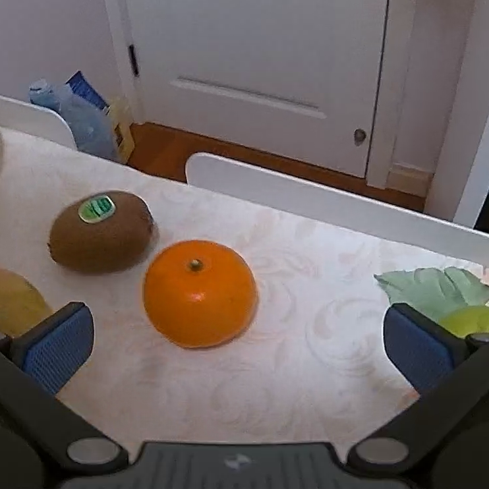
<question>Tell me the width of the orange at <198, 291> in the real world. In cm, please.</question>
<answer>Around 5.7 cm</answer>
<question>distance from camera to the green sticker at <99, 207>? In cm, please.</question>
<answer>Around 27.5 cm</answer>
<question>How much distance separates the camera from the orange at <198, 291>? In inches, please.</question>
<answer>Around 9.0 in</answer>
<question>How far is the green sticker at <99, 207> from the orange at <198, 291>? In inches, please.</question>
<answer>Around 3.4 in</answer>
